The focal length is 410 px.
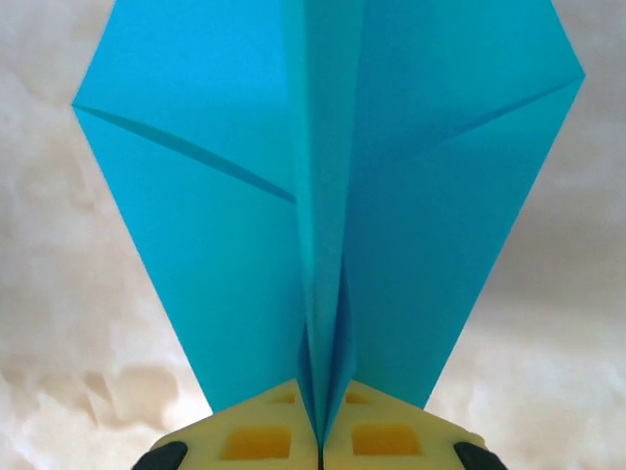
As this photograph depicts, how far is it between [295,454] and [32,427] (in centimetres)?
15.9

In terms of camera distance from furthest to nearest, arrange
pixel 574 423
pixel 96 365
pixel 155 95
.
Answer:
1. pixel 96 365
2. pixel 574 423
3. pixel 155 95

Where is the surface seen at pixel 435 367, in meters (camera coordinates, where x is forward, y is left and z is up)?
(0.094, -0.029, -0.031)

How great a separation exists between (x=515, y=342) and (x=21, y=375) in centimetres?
19.1

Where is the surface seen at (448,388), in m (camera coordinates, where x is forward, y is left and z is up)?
(0.140, -0.047, -0.053)

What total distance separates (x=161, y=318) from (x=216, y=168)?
0.097 m

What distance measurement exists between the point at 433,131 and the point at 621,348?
0.371ft

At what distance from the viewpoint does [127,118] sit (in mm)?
81

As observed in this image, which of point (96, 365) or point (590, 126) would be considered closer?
point (590, 126)

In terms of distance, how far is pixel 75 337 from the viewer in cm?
16.2

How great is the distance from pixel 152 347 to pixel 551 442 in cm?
14.7

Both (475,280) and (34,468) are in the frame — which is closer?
(475,280)

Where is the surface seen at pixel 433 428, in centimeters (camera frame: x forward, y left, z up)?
(6.6, -2.0, -3.2)

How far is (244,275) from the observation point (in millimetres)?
87

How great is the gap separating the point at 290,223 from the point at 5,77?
163mm

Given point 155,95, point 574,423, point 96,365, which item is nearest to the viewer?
point 155,95

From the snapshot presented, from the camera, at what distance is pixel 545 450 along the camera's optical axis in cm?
13.5

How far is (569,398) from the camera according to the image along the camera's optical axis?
0.440 ft

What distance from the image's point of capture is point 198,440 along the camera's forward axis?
6.5cm

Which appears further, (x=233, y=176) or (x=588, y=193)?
(x=588, y=193)

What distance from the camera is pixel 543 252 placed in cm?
13.7

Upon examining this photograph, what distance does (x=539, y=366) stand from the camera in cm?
13.6

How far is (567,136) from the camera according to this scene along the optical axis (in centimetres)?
13.6
